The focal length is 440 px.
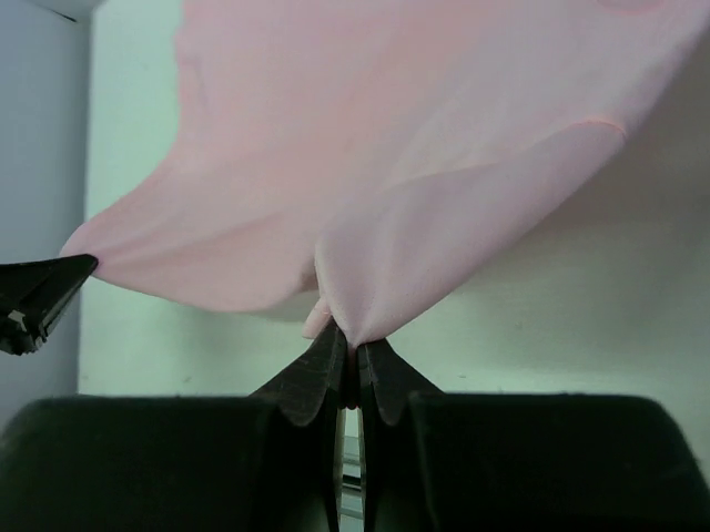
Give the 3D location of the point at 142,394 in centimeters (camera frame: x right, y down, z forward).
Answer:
(-29.2, 18.0, 60.2)

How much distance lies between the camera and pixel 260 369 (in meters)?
0.459

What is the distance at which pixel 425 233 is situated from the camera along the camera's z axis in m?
0.187

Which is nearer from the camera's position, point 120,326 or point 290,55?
point 290,55

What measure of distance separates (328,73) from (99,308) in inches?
22.74

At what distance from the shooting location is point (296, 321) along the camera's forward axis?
1.420 feet

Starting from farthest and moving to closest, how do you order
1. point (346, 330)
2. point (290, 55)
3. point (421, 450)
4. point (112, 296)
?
point (112, 296)
point (290, 55)
point (346, 330)
point (421, 450)

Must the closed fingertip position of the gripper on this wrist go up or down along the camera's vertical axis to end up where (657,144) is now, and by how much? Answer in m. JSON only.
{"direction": "up", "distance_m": 0.091}

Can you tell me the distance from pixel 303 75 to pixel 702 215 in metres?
0.305

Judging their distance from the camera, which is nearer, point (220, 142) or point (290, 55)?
point (290, 55)

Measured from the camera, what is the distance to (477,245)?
179 millimetres

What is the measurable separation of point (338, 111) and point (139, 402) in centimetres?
33.4

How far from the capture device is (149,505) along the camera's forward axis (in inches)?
1.12

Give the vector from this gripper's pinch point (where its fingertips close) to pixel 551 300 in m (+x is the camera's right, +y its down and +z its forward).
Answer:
(0.136, 0.006, 0.141)

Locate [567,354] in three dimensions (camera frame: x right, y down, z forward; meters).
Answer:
(0.140, 0.058, 0.282)

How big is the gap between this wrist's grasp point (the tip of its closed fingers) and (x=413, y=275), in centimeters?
4.2

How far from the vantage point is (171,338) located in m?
0.569

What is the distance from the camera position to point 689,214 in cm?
24.8

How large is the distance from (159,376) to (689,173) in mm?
594

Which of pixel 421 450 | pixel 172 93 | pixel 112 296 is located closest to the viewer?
pixel 421 450

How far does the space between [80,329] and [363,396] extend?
820 millimetres

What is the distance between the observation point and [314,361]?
0.100 meters

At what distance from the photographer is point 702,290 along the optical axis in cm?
24.2

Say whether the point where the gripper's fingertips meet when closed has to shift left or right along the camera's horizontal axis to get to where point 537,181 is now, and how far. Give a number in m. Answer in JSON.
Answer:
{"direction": "right", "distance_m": 0.078}

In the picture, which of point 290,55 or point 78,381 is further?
point 78,381

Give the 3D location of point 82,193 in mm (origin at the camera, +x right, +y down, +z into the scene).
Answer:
(-493, -130, 790)
